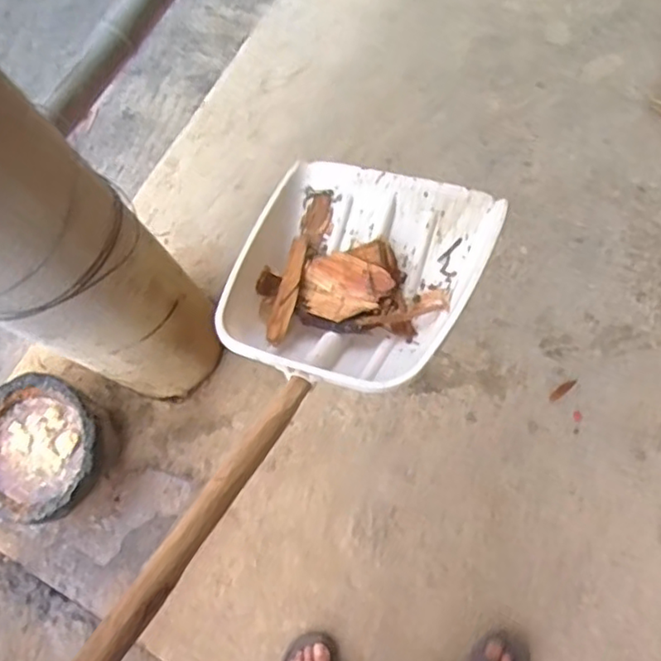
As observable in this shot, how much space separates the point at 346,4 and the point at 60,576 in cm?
141.7

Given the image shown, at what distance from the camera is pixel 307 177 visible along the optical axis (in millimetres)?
1072

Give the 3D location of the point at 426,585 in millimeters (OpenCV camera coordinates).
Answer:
(174, 462, 1165)

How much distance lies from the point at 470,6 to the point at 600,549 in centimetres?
119.0

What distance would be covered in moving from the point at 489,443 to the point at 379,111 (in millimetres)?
779

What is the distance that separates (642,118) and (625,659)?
3.454ft

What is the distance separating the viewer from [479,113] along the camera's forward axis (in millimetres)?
1406

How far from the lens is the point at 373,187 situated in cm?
103.7

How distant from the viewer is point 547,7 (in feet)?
4.868

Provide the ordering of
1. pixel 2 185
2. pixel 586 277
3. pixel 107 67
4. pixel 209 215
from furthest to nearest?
pixel 209 215, pixel 586 277, pixel 107 67, pixel 2 185

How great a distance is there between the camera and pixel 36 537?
1307 millimetres

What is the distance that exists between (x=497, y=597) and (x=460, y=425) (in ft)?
1.019

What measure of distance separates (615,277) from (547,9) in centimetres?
66.7

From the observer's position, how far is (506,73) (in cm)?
142.0

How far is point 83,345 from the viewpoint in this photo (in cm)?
99.6

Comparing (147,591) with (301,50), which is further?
(301,50)

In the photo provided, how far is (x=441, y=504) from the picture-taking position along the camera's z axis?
3.940 ft

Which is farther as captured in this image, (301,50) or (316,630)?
(301,50)

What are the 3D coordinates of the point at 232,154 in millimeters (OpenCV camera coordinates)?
(-227, -407, 1484)

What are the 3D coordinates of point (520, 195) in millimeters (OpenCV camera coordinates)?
(400, -285, 1352)

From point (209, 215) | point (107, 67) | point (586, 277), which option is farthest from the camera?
point (209, 215)

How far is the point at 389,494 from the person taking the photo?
1.218 metres
